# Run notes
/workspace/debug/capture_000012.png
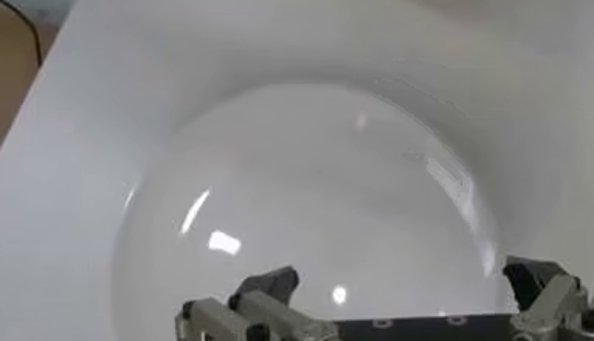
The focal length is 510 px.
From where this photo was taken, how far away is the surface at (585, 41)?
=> Close to 44.4 cm.
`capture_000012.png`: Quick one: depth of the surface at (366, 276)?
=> That's 44.1 cm.
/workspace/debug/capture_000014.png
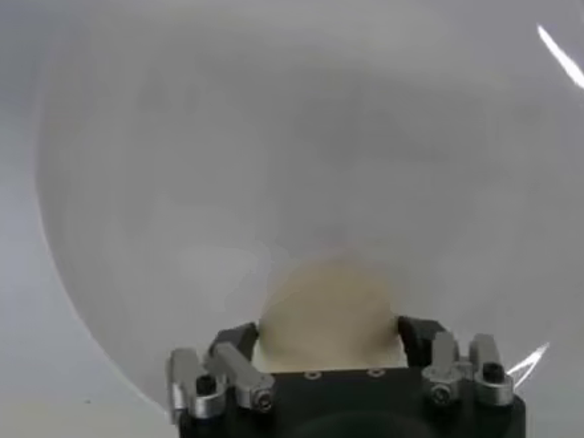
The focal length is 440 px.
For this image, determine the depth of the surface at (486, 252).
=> 26.0 cm or so.
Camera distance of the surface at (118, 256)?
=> It's roughly 23.5 cm from the lens.
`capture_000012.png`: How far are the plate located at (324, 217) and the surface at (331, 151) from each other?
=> Roughly 5.7 cm.
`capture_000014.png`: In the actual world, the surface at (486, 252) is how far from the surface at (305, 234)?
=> Straight line: 11.1 cm.
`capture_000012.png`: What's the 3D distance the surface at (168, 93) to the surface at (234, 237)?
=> I'd say 13.2 cm.
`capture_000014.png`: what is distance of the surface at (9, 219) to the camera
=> Estimated at 23.4 cm.
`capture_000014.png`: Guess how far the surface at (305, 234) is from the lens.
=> I'd estimate 25.0 cm.
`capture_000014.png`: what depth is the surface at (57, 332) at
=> Roughly 23.9 cm from the viewpoint.
